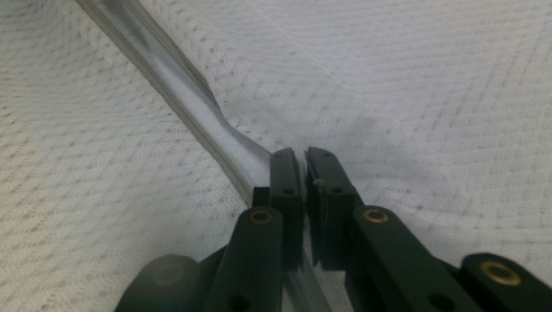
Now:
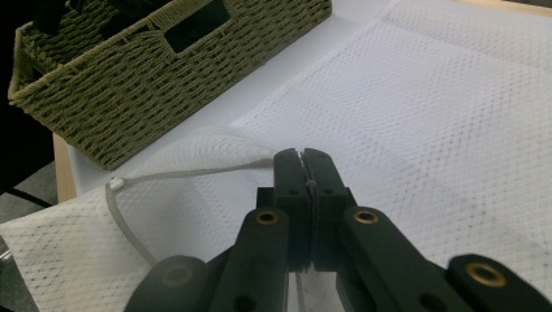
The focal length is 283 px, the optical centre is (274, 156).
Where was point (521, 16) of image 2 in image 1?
out of view
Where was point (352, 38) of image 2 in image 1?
out of view
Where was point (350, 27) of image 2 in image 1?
out of view
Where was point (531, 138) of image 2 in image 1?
out of view
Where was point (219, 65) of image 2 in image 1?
out of view
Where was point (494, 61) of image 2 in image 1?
out of view
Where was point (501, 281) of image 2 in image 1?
on the gripper
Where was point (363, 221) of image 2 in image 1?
on the gripper
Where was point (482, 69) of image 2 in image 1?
out of view
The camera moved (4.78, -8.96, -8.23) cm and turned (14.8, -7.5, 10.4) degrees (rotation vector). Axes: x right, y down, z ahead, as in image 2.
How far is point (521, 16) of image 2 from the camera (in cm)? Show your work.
Same point in image 1: out of view, so can't triangulate
Depth by eye ≈ 29.1 cm
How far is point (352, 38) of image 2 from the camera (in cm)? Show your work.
Same point in image 1: out of view, so can't triangulate
Depth by eye ≈ 35.6 cm
